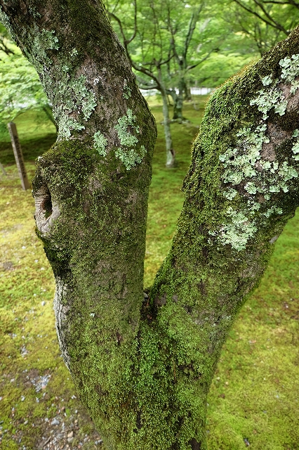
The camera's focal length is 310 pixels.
How much more remote from the camera is pixel (12, 351) than pixel (36, 13)? I need it in m. A rough figure will do. 0.9 meters
Can you tell how much farther the camera is from pixel (15, 342) than from pixel (122, 207)? I need it in m. A rough figure will do. 0.9 meters
How far does the camera sit from the slender tree trunk at (167, 131)? I need it in m. A rough figure will do. 4.1 meters
what is distance between the wooden stake at (18, 155) and the slender tree trunk at (167, 131)
I need it in m. A rough figure will do. 1.9 meters
For this image, determine the depth of the wooden stake. I need it in m. A rough figure will do. 3.7 meters
